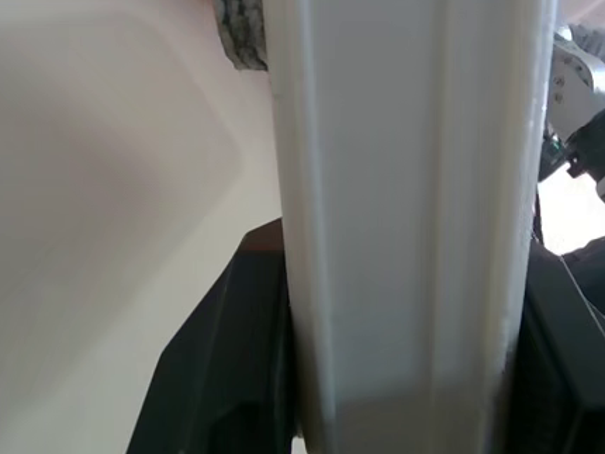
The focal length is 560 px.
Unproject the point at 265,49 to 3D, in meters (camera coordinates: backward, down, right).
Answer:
(-0.069, -0.022, -0.005)

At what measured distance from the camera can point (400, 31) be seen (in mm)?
56

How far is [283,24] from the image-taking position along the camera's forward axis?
0.058 metres

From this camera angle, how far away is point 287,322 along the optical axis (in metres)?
0.065

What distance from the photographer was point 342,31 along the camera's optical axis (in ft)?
0.185

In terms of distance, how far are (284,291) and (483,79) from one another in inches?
1.32

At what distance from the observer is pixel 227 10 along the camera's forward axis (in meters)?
0.068

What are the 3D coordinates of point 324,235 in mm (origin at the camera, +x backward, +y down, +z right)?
(-61, 1, 2)

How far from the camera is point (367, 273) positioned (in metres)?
0.061

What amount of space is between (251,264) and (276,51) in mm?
28

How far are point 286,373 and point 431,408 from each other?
0.72 inches

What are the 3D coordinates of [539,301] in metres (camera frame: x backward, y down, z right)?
(-0.064, 0.009, 0.028)

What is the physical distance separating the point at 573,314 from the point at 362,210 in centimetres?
2.7

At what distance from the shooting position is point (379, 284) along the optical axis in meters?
0.061

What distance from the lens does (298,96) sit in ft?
0.191

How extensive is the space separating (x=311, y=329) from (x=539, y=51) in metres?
0.039

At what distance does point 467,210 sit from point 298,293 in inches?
0.82

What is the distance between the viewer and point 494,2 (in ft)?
0.180
